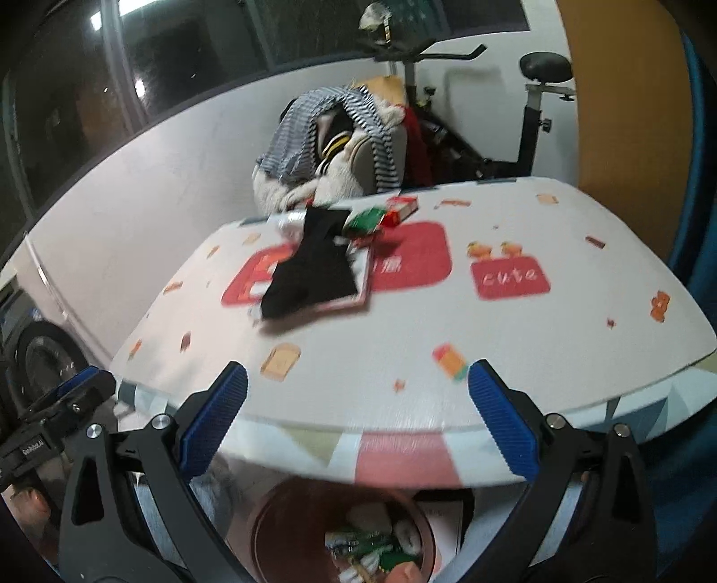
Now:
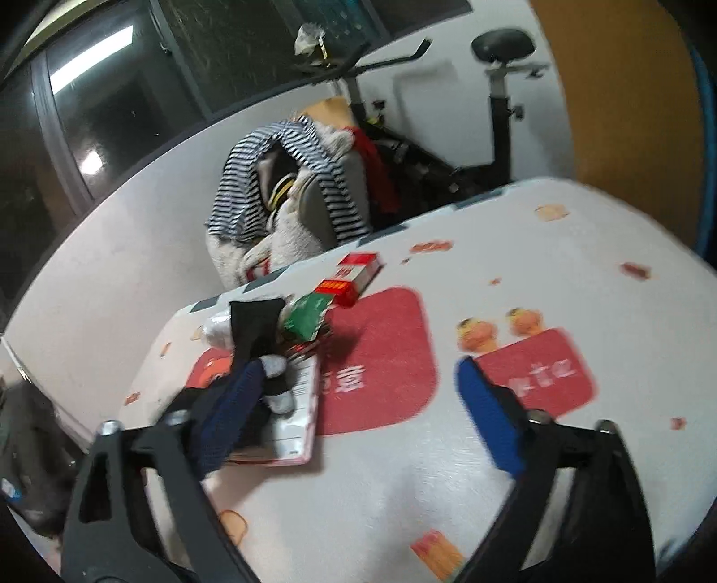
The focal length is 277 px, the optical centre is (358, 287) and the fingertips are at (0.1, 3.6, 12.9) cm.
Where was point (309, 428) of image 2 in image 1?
[364, 285]
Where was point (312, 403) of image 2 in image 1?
[366, 273]
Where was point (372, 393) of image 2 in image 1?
[407, 271]
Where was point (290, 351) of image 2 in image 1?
[350, 243]
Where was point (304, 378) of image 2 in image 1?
[359, 259]
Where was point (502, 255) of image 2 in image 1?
[504, 215]
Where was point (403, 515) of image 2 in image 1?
[426, 337]
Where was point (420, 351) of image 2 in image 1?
[442, 254]
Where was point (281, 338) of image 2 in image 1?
[346, 232]
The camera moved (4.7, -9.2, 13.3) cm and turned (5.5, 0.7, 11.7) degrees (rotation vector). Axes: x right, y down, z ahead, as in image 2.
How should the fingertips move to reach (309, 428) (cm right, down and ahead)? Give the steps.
Match in image 1: (364, 285)
Lens distortion: too large to triangulate
Depth ≈ 21.1 cm
Right of the camera ≈ -4.2 cm
Down from the camera ≈ 12.0 cm
Offset = (right, down, depth) - fingertips = (-4.2, 12.0, 21.1) - (0.1, 3.6, 12.9) = (-4.3, 8.4, 8.2) cm
Between the fingers? no
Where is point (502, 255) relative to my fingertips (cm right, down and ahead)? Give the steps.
Match in image 1: (504, 215)
Lens distortion: too large to triangulate
Depth ≈ 29.9 cm
Right of the camera ≈ 17.2 cm
Down from the camera ≈ -3.9 cm
Offset = (right, down, depth) - fingertips = (17.2, -3.9, 29.9) - (0.1, 3.6, 12.9) = (17.1, -7.5, 17.0) cm
Between the fingers? no
